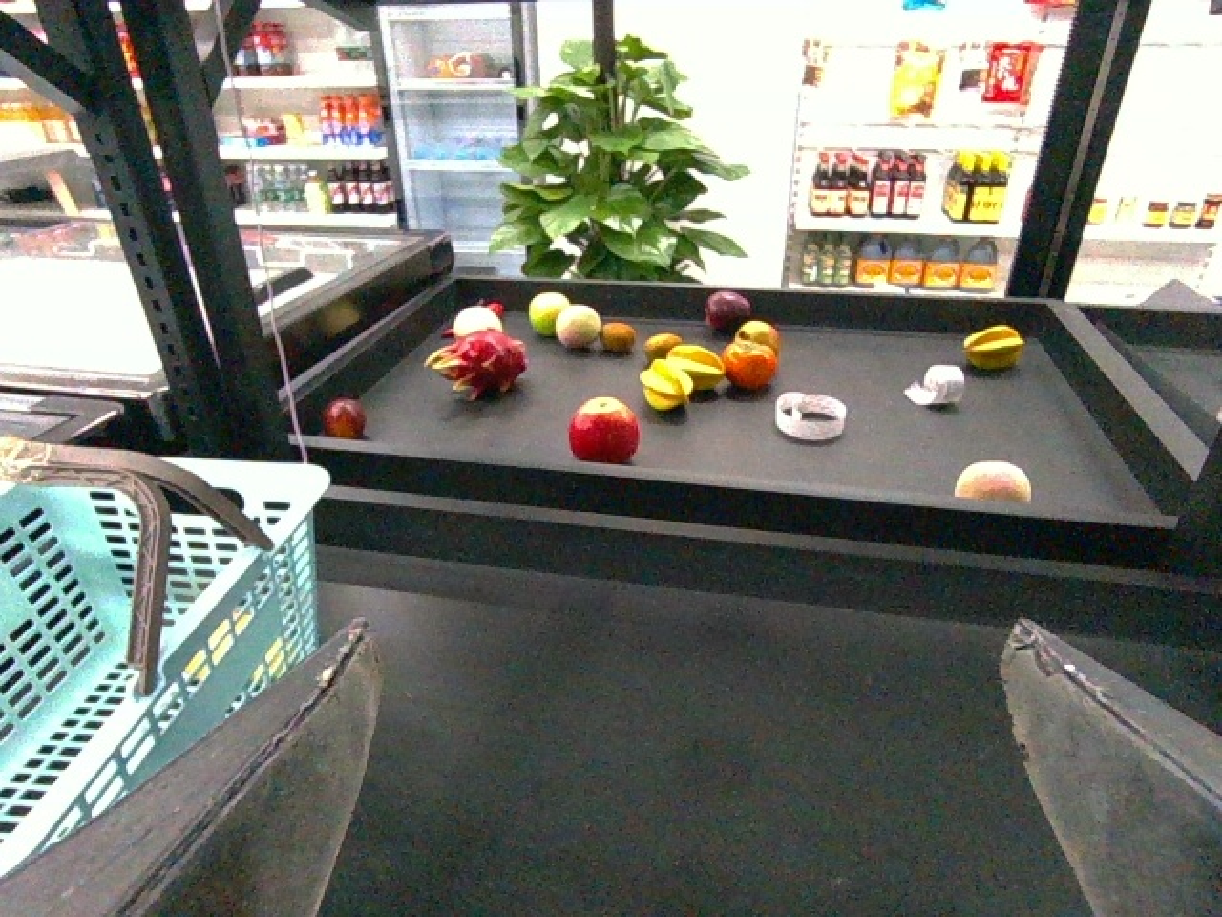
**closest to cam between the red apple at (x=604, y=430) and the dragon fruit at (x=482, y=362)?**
the red apple

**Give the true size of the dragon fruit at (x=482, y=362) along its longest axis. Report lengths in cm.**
13.7 cm

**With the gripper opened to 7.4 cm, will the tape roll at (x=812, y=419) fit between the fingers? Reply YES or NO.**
NO

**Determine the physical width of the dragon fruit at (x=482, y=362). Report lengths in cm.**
9.4 cm

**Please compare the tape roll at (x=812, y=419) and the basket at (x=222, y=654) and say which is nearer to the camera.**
the basket

